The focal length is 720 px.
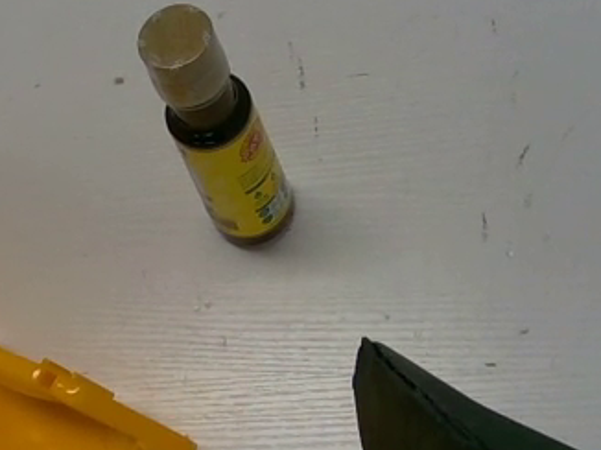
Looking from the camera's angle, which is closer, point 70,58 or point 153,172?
point 153,172

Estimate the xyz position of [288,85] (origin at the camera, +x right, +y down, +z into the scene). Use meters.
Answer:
(-0.008, -0.079, 0.422)

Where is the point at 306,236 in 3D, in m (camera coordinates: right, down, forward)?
(0.002, 0.007, 0.383)

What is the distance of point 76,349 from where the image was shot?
14.72 inches

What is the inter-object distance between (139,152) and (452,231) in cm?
18.0

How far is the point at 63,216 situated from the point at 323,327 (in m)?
0.165

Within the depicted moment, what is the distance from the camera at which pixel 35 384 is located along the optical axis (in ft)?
0.943

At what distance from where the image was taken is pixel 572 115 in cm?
39.2

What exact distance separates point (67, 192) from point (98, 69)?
0.280 ft

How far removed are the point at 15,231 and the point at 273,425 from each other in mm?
191

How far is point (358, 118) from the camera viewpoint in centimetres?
40.7

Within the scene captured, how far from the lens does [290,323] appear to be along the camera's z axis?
0.365 m

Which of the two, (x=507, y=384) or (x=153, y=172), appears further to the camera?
(x=153, y=172)

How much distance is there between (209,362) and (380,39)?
20.5 cm

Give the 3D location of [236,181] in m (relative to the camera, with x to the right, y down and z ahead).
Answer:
(-0.029, -0.019, 0.320)

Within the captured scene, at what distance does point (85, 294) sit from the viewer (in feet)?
1.268

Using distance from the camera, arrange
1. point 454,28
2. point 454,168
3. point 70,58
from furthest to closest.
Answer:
point 70,58
point 454,28
point 454,168

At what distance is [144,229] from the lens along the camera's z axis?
1.303 ft

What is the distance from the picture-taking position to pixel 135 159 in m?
0.416

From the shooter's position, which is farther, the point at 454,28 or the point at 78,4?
the point at 78,4

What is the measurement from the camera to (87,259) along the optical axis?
0.395 meters

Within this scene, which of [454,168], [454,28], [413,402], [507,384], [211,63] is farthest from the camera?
[454,28]

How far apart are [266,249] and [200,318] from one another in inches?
1.97
